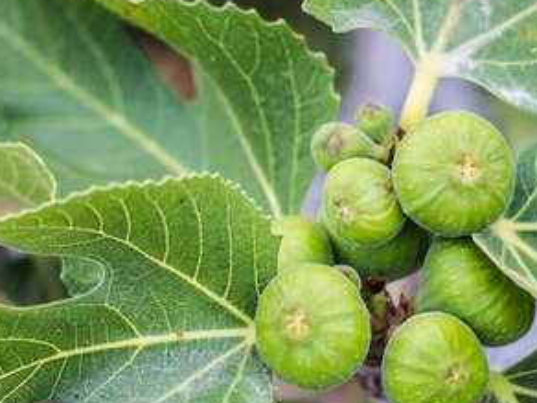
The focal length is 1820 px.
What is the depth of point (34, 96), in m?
0.531
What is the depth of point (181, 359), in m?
0.430
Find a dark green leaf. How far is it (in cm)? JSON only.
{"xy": [103, 76], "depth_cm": 53.2}
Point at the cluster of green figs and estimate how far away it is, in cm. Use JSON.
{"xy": [385, 245], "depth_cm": 44.0}
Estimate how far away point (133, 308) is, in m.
0.429
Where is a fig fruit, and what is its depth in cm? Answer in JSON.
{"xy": [313, 326], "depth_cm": 41.0}
